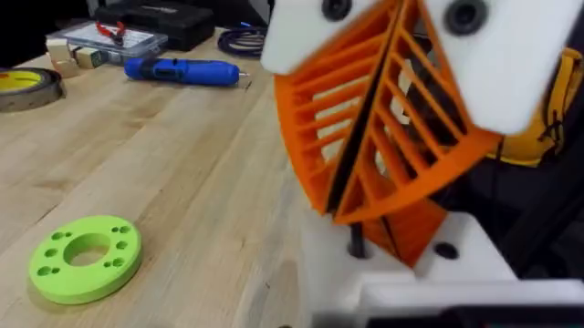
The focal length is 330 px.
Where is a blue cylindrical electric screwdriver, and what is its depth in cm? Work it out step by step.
Pixel: (183, 71)
Edges: (124, 68), (245, 74)
Size in the image = sqrt((245 - 124)^2 + (74 - 68)^2) = 121 px
Physical size: about 22.6 cm
Distance from the camera = focal length * physical size / size in the image = 330 * 22.6 / 121 = 61.6 cm
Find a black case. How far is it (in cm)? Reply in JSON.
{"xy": [181, 21], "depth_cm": 74.5}
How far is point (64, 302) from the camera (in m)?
0.27
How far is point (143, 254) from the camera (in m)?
0.32
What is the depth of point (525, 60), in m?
0.10
